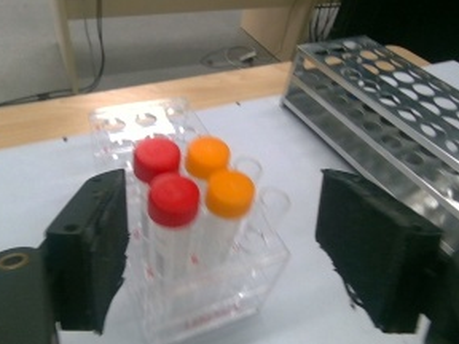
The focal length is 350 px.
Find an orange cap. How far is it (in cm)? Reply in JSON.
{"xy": [231, 188], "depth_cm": 14.7}
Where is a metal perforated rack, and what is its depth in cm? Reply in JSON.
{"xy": [419, 137], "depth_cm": 27.1}
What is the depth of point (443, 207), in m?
0.27
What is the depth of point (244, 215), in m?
0.15
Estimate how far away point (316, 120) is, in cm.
37.0
